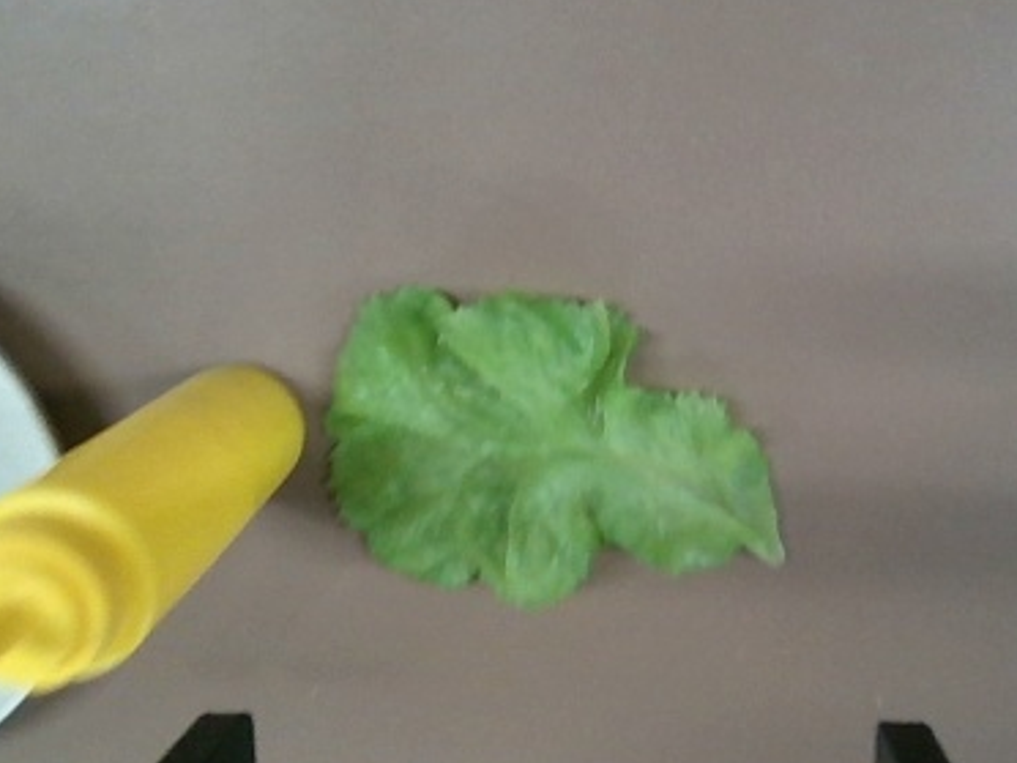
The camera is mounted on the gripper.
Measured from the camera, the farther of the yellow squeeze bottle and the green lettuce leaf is the green lettuce leaf.
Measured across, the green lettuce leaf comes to 104 mm.
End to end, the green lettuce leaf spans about 152 mm.
